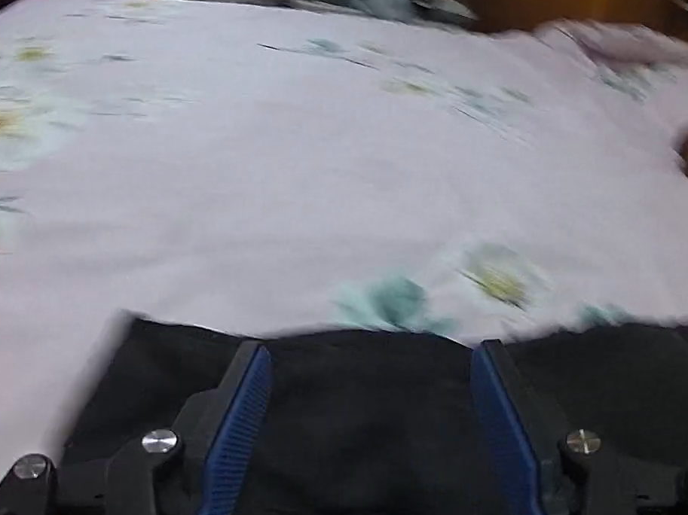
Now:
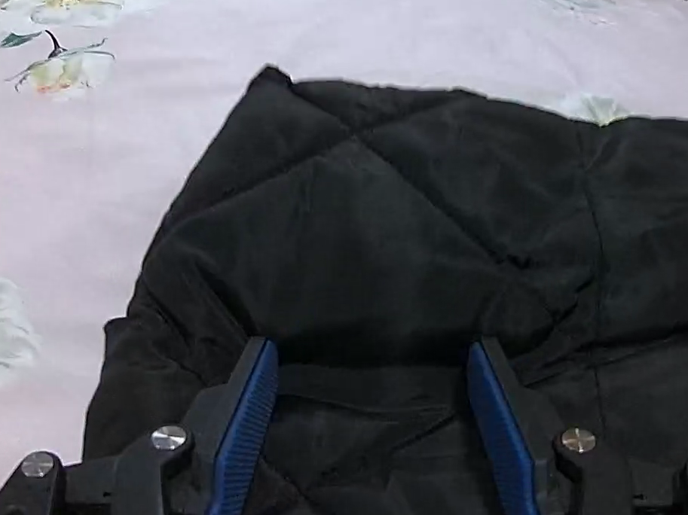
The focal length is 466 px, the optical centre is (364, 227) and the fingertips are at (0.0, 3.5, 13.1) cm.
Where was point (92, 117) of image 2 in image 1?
[7, 292]
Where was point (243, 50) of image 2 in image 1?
[142, 211]
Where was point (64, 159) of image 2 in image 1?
out of view
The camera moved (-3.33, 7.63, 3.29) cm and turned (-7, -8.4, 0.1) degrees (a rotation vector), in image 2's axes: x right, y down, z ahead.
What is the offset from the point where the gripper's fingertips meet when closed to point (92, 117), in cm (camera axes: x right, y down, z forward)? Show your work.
Same point in image 1: (7, 292)
Lens distortion: too large to triangulate
Estimated depth: about 23.4 cm
Right of the camera: about -16.0 cm
Down from the camera: about -6.5 cm
From the fingertips = (right, down, depth) - fingertips = (-16.0, -6.5, 23.4) - (0.0, 3.5, 13.1) = (-16.0, -10.0, 10.3) cm
Between the fingers? no
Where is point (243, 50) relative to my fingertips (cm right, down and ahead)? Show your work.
Same point in image 1: (142, 211)
Lens distortion: too large to triangulate
Estimated depth: about 31.5 cm
Right of the camera: about -8.9 cm
Down from the camera: about -13.0 cm
From the fingertips = (right, down, depth) - fingertips = (-8.9, -13.0, 31.5) - (0.0, 3.5, 13.1) = (-8.9, -16.5, 18.4) cm
Between the fingers? no
